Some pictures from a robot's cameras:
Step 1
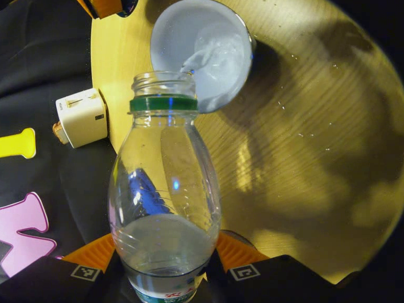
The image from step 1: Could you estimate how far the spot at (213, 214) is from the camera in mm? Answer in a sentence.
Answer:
The estimated depth of the spot at (213, 214) from the camera is 84 millimetres.
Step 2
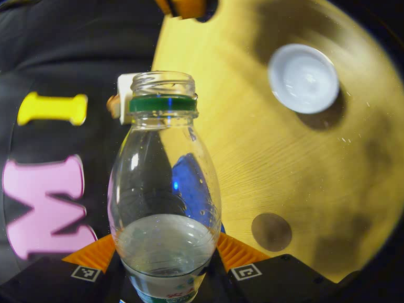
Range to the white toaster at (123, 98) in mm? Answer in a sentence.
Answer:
Seen from the camera, the white toaster at (123, 98) lies at a depth of 475 millimetres.
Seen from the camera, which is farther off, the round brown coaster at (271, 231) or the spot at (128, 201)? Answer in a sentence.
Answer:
Of the round brown coaster at (271, 231) and the spot at (128, 201), the one farther from the camera is the round brown coaster at (271, 231).
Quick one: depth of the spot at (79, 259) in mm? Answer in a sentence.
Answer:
The spot at (79, 259) has a depth from the camera of 58 millimetres.
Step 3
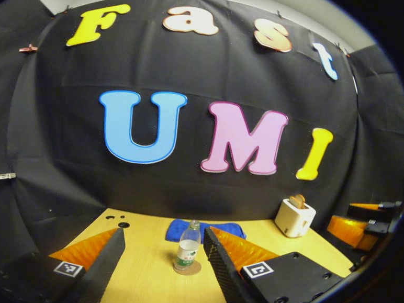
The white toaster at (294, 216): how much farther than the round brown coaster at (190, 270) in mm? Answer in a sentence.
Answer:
The difference in camera distance, the white toaster at (294, 216) minus the round brown coaster at (190, 270), is 226 millimetres.
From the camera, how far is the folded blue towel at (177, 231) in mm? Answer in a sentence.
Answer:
Along the camera's viewing axis, the folded blue towel at (177, 231) is 613 millimetres out.
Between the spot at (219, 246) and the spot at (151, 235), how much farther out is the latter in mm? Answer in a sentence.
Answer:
The spot at (151, 235) is more remote from the camera than the spot at (219, 246) by 458 millimetres.
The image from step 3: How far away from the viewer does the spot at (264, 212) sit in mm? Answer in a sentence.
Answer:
The spot at (264, 212) is at a depth of 759 millimetres.
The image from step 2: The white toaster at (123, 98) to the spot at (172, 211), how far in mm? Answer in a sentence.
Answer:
Measured in 3D, the distance from the white toaster at (123, 98) to the spot at (172, 211) is 518 millimetres.
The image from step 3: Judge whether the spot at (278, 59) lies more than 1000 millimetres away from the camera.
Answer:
no
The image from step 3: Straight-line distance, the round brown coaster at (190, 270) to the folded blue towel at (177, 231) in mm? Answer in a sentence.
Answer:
The distance separating the round brown coaster at (190, 270) and the folded blue towel at (177, 231) is roughly 227 millimetres.
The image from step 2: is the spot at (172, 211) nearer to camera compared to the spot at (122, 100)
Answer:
yes
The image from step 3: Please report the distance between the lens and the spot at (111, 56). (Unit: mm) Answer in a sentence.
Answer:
The depth at the spot at (111, 56) is 480 millimetres.
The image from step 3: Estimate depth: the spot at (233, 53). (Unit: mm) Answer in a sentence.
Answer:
Measured from the camera, the spot at (233, 53) is 541 millimetres away.
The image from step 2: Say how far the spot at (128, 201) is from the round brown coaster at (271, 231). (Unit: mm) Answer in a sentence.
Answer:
The round brown coaster at (271, 231) lies at a distance from the spot at (128, 201) of about 262 millimetres.
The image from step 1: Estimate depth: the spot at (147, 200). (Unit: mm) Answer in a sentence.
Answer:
The spot at (147, 200) sits 69 millimetres from the camera.
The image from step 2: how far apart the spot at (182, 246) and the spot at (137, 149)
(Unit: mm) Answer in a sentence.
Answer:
The Euclidean distance from the spot at (182, 246) to the spot at (137, 149) measures 61 millimetres.
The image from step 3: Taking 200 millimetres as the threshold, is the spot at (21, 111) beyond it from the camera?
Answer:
yes
